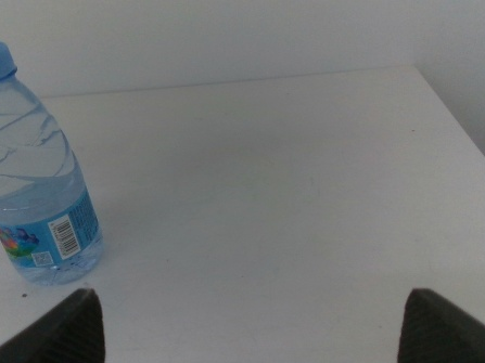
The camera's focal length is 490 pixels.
(1) In the direction the gripper is pointing, how far off is the bottle located at (22,158)? A rough figure will do. Write numbers in words.
Solution: seven inches
(2) How far to the side of the end effector does the bottle located at (22,158) lie? A rough figure will do. Write numbers in words.
Solution: left by five inches
